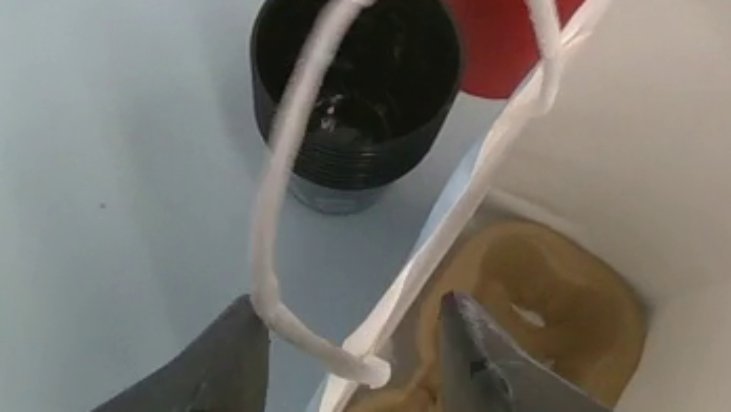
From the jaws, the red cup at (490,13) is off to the right as seen in the photo.
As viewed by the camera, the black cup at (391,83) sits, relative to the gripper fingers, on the right.
